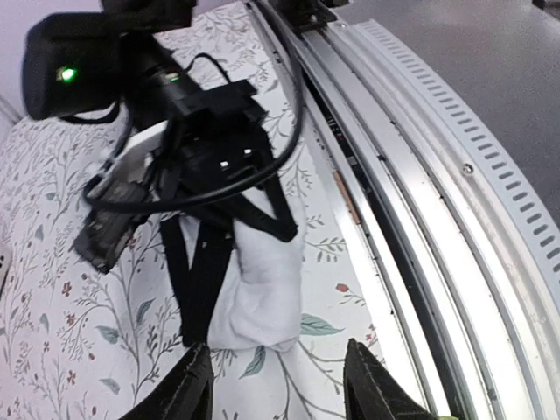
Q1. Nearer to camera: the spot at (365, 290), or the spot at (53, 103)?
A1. The spot at (53, 103).

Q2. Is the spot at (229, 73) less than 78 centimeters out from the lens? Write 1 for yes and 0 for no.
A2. 1

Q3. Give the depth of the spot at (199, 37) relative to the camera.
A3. 46.4 centimeters.

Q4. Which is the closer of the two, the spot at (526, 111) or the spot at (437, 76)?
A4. The spot at (526, 111).

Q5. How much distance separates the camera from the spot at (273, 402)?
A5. 16.4 centimeters.

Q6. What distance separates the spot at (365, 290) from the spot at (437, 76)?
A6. 24.6 centimeters.

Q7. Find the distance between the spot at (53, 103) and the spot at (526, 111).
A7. 40.4 centimeters.

